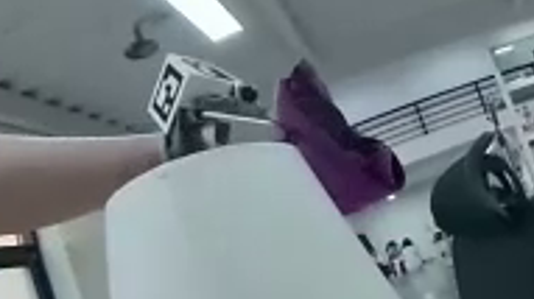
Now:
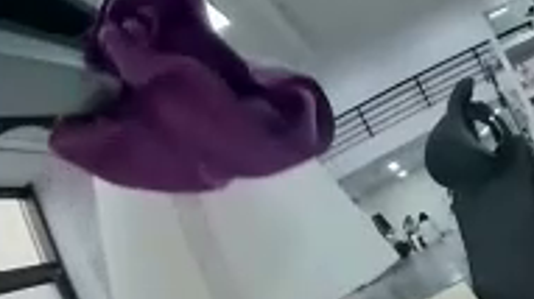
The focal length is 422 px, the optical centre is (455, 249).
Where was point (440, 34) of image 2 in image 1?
[445, 66]
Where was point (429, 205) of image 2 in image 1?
[413, 231]
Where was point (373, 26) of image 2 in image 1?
[382, 51]
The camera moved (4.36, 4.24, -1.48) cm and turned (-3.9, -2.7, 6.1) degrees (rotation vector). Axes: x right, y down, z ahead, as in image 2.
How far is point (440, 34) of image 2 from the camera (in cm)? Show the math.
In image 1: (445, 66)
Lens distortion: too large to triangulate
Depth by eye: about 380.9 cm
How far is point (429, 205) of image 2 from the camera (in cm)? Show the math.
In image 1: (413, 231)
Lens distortion: small
With the camera's turn undone = (413, 231) rotated by (3.9, 2.7, -6.1) degrees = (430, 206)
Disparity in x = 430 - 429 = 1 px, too small to triangulate
Depth by eye: about 369.5 cm
